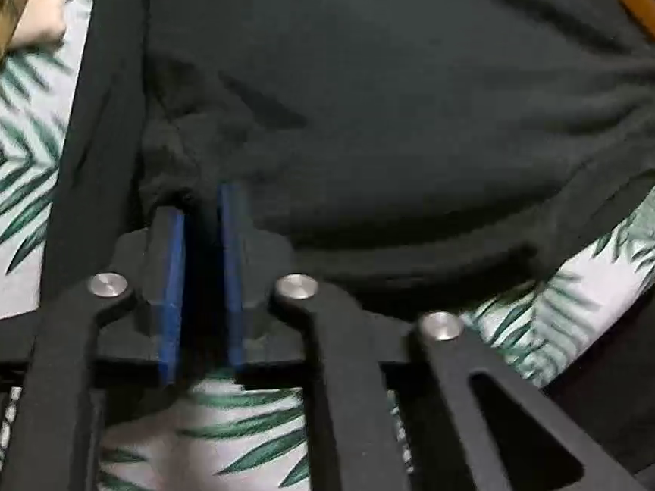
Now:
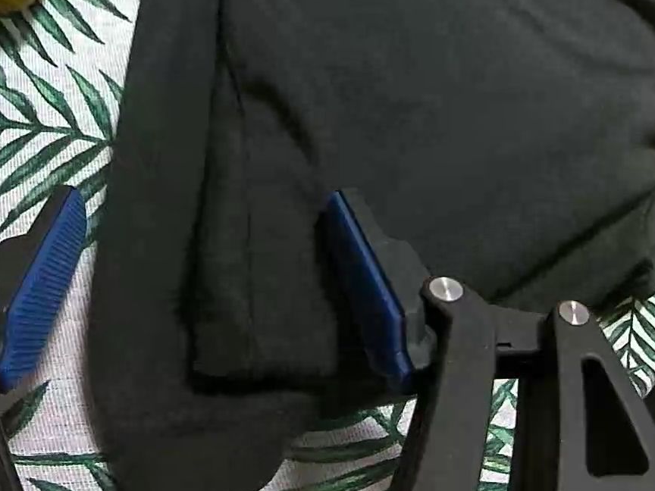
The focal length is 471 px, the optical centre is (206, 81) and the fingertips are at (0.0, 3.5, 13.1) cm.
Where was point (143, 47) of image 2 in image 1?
[84, 89]
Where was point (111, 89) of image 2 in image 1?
[59, 128]
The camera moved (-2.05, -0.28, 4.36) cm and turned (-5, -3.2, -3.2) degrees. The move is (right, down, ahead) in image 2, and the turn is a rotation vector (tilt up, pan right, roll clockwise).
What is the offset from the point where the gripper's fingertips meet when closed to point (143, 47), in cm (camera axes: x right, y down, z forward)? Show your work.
In image 1: (84, 89)
Lens distortion: too large to triangulate
Depth by eye ≈ 15.7 cm
Right of the camera = (x - centre x) · depth / focal length = (143 - 206) · 15.7 / 471 = -2.1 cm
Down from the camera = (y - centre y) · depth / focal length = (47 - 81) · 15.7 / 471 = -1.1 cm
From the fingertips = (right, down, depth) - fingertips = (-2.1, -1.1, 15.7) - (0.0, 3.5, 13.1) = (-2.1, -4.6, 2.6) cm
Between the fingers? no
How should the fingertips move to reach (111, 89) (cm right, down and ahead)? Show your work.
In image 1: (59, 128)
Lens distortion: too large to triangulate
Depth by eye ≈ 14.8 cm
Right of the camera = (x - centre x) · depth / focal length = (111 - 206) · 14.8 / 471 = -3.0 cm
Down from the camera = (y - centre y) · depth / focal length = (89 - 81) · 14.8 / 471 = 0.3 cm
From the fingertips = (right, down, depth) - fingertips = (-3.0, 0.3, 14.8) - (0.0, 3.5, 13.1) = (-3.0, -3.2, 1.7) cm
Between the fingers? no
